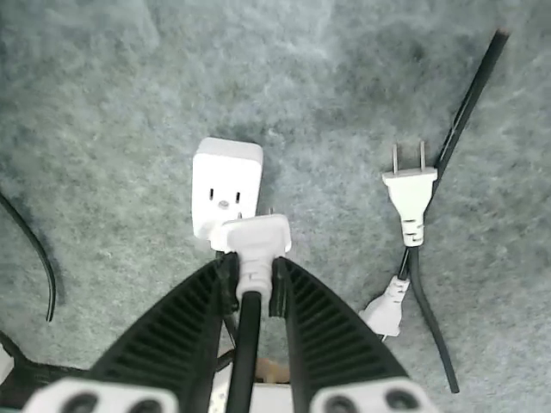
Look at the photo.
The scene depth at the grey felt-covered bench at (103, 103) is 0.18 meters.
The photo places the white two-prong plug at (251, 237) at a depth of 0.14 meters.
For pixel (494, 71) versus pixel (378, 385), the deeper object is pixel (494, 71).
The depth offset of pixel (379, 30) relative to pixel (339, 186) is -0.04 meters.
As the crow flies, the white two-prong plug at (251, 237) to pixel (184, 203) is 0.08 meters.
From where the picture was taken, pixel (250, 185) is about 0.18 meters away.
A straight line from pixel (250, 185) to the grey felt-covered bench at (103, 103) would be 0.08 meters long.
